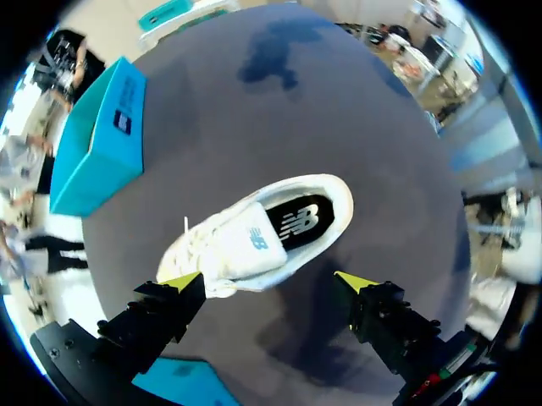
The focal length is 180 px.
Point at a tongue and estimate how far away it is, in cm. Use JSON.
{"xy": [247, 249], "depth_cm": 16.0}
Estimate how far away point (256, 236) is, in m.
0.16
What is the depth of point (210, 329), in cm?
24.9
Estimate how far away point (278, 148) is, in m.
0.28
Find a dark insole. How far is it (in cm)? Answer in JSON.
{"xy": [300, 220], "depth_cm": 21.7}
